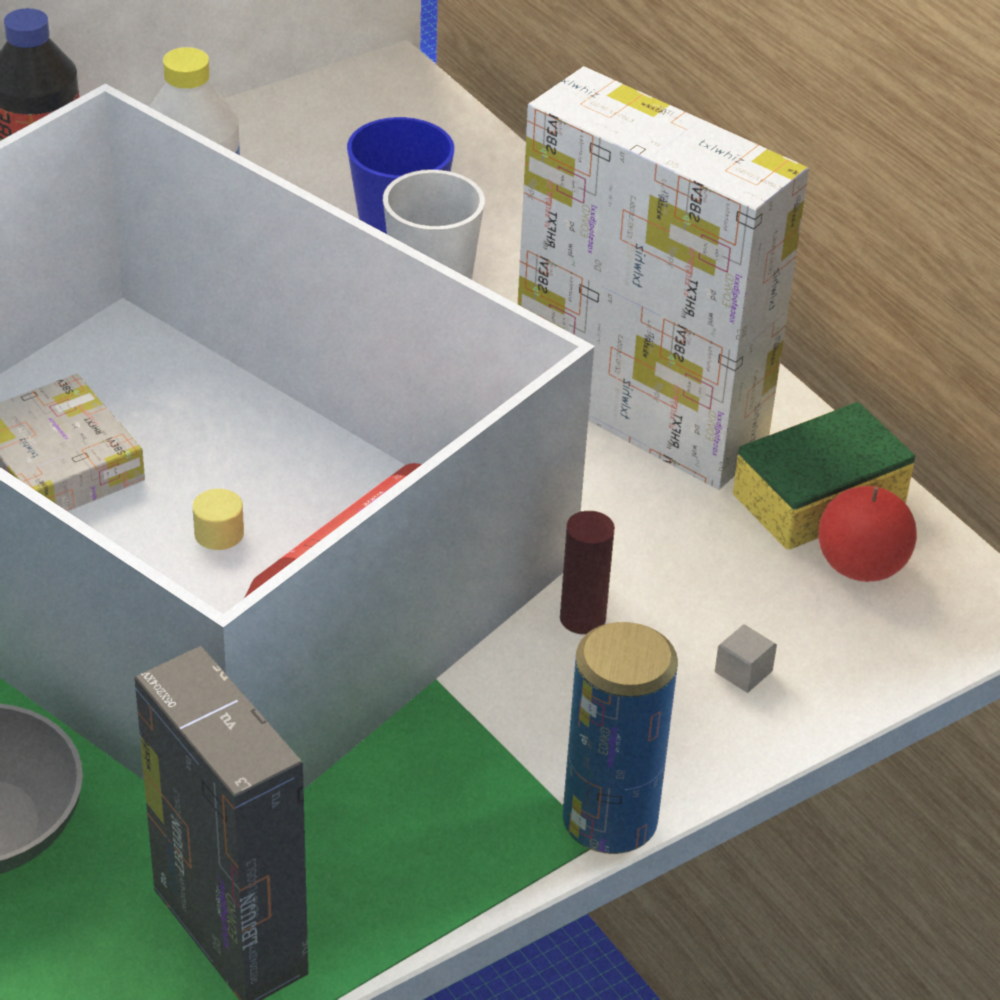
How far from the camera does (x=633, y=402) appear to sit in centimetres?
155.6

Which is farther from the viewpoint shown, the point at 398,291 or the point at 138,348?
the point at 138,348

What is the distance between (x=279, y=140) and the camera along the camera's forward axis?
182.2 centimetres

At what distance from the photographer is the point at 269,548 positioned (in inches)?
58.56

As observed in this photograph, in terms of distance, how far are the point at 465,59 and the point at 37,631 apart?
778 millimetres

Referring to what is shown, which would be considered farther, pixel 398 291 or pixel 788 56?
pixel 788 56

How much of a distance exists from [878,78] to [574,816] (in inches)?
20.39

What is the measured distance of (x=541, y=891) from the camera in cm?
130.5

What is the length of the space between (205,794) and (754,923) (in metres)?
0.995

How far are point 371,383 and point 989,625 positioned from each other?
0.411m

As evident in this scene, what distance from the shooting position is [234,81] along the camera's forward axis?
6.095 feet

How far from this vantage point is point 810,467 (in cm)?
150.7

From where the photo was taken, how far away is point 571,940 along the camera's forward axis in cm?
232.5

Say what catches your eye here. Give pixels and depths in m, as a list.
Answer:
- cylinder [586, 571]: 1.414 m
- can [618, 736]: 1.255 m

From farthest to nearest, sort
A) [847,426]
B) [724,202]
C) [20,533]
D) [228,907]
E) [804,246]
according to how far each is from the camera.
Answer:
[804,246] > [847,426] > [724,202] > [20,533] > [228,907]

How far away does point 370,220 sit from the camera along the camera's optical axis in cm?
168.8

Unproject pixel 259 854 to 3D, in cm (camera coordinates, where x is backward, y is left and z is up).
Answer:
(-116.7, 11.6, -17.1)

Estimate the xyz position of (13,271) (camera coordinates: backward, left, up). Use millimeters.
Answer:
(-1564, 314, 148)
